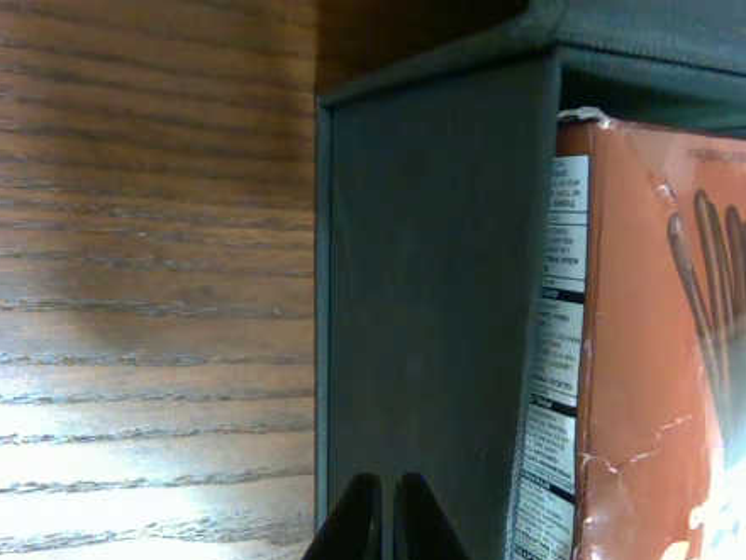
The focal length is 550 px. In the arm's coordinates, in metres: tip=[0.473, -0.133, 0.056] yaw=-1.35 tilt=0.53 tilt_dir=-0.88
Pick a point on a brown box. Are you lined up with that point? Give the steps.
Brown box: pixel (648, 503)
Where the gripper would land: (271, 381)
Offset right in the picture ≈ 0.033 m
Offset up in the picture ≈ 0.006 m, ignoring height (the point only appears below the landing spot because of the viewpoint)
Picture right, in the arm's axes = (cos(yaw), sin(yaw)) = (cos(-1.35), sin(-1.35)) = (0.219, -0.976)
Picture up, in the arm's axes = (-sin(yaw), cos(yaw)) = (0.976, 0.219)
Move = offset right × picture right + offset up × picture up = 0.033 × (0.219, -0.976) + 0.006 × (0.976, 0.219) = (0.013, -0.031) m
New position = tip + move = (0.473, -0.133) + (0.013, -0.031) = (0.486, -0.164) m
Length of the move = √(0.013² + (-0.031)²) = 0.034 m
Lined up (within 0.02 m)? 0.034 ≥ 0.02, so no
